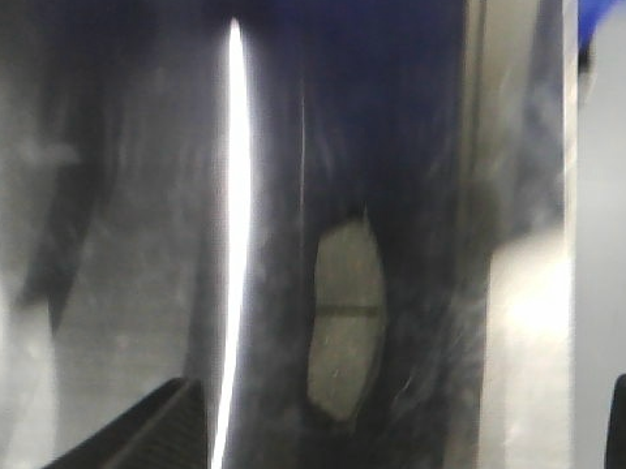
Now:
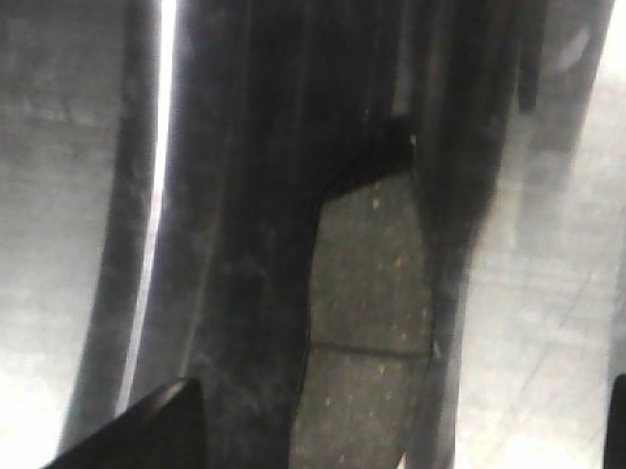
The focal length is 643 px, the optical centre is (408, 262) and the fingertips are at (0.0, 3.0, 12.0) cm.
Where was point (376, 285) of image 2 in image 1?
[349, 276]
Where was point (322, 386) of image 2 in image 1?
[323, 334]
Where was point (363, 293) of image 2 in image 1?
[342, 281]
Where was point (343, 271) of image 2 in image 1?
[332, 271]
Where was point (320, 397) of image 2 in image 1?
[322, 340]
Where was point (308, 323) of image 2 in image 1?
[314, 301]
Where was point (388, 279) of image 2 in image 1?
[356, 272]
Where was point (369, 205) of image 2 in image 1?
[343, 237]
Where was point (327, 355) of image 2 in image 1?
[325, 317]
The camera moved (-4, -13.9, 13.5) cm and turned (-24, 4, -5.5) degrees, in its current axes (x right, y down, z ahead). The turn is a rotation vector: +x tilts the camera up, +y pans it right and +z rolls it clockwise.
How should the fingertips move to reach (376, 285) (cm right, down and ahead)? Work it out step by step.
Match in image 1: (349, 276)
Lens distortion: small
Corrected for the turn = (349, 276) rotated by (24, -4, 5.5) degrees = (308, -18)
Disparity in y = -18 - 285 = -303 px
Pixels from centre = -18 - 262 = -280 px
Depth = (focal length · move down - pixels from centre · move ahead) / disparity = (643 · (-13.9) - (-280) · 13.5) / (-303) = (-8937.7 - (-3780)) / (-303) = -5157.7 / (-303) = 17.0 cm
Right of the camera = (x - centre x) · depth / focal length = (376 - 408) · 17.0 / 643 = -0.8 cm
Down from the camera = (y - centre y) · depth / focal length = (285 - 262) · 17.0 / 643 = 0.6 cm
Offset = (right, down, depth) - fingertips = (-0.8, 0.6, 17.0) - (0.0, 3.0, 12.0) = (-0.8, -2.4, 5.0) cm
Between the fingers? no
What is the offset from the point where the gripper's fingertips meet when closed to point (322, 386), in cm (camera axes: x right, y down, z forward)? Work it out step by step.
Match in image 1: (323, 334)
Lens distortion: small
Corrected for the turn = (323, 334) rotated by (24, -4, 5.5) degrees = (278, 46)
Disparity in y = 46 - 386 = -340 px
Pixels from centre = 46 - 262 = -216 px
Depth = (focal length · move down - pixels from centre · move ahead) / disparity = (643 · (-13.9) - (-216) · 13.5) / (-340) = (-8937.7 - (-2916)) / (-340) = -6021.7 / (-340) = 17.7 cm
Right of the camera = (x - centre x) · depth / focal length = (322 - 408) · 17.7 / 643 = -2.4 cm
Down from the camera = (y - centre y) · depth / focal length = (386 - 262) · 17.7 / 643 = 3.4 cm
Offset = (right, down, depth) - fingertips = (-2.4, 3.4, 17.7) - (0.0, 3.0, 12.0) = (-2.4, 0.4, 5.7) cm
Between the fingers? no
